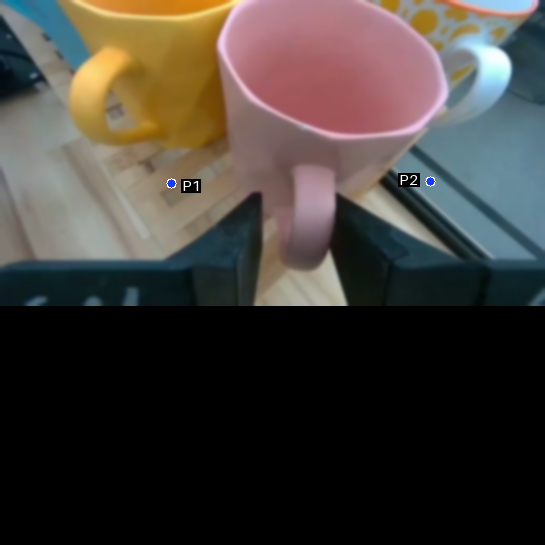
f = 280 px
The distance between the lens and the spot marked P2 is one hundred thirty-nine centimetres.
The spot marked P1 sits seventeen centimetres from the camera.
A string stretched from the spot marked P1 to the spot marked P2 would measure one hundred fifty centimetres.
